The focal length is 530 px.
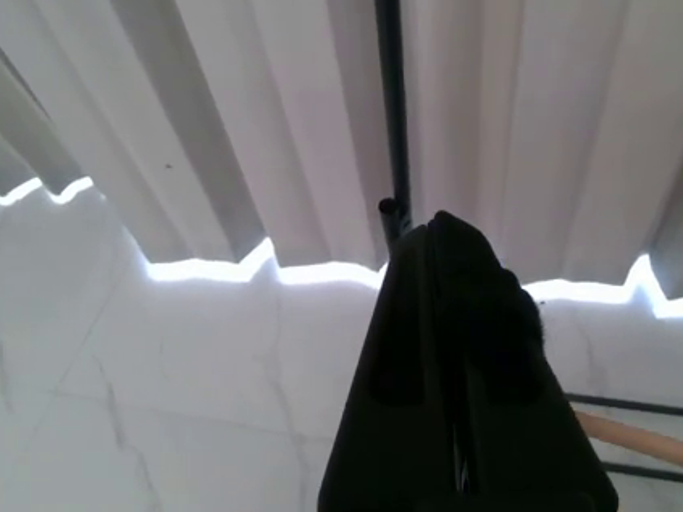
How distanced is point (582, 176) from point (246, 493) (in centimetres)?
97.6

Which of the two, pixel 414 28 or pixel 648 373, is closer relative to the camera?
pixel 414 28

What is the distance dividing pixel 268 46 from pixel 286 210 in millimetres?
464

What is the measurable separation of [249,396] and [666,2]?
112.2cm

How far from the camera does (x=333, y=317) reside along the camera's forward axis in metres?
1.345

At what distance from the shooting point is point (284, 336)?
133.1cm

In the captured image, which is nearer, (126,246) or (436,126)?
(436,126)

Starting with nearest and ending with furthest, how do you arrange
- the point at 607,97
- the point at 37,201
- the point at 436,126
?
the point at 607,97 → the point at 436,126 → the point at 37,201

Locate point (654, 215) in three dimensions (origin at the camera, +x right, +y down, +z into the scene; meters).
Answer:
(0.665, -0.086, 1.064)

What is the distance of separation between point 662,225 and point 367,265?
72.1 centimetres

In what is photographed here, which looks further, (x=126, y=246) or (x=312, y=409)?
(x=126, y=246)

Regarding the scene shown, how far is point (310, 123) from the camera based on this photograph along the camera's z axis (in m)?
1.065

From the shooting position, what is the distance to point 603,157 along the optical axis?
3.245ft

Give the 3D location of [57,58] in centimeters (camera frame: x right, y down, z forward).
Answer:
(-54.6, -38.1, 106.4)

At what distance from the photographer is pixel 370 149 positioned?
1.127m

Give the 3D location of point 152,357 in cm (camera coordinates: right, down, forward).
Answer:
(-46.2, 25.0, 134.8)

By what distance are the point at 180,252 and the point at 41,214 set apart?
0.468 metres

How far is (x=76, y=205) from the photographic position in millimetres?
1615

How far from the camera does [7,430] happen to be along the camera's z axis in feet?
4.266

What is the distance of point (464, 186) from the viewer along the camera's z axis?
3.910 feet

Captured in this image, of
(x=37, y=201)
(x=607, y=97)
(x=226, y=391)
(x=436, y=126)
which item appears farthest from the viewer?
(x=37, y=201)

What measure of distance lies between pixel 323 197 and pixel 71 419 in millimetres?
787

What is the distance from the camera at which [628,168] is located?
99.2 cm
